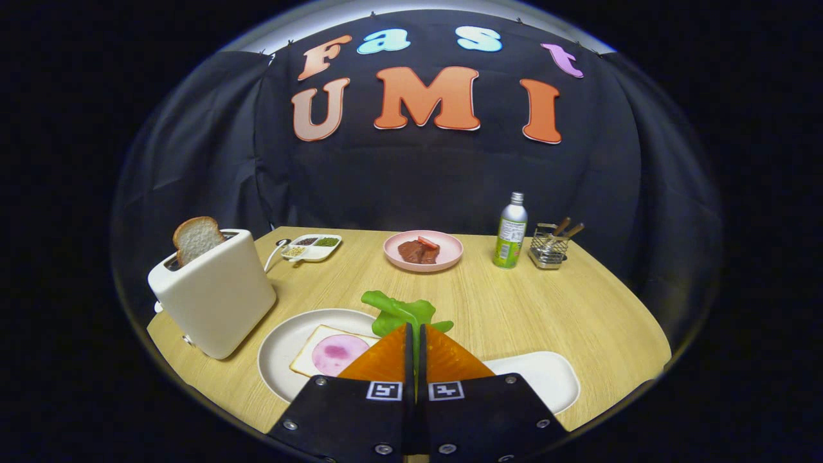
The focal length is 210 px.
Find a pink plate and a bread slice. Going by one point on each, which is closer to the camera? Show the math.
Pink plate: at (418, 267), depth ≈ 45.1 cm
Bread slice: at (304, 367), depth ≈ 18.0 cm
Comparison: 18.0 < 45.1
Closer: bread slice
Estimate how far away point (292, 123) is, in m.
0.674
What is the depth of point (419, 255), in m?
0.490
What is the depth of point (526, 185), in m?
0.647
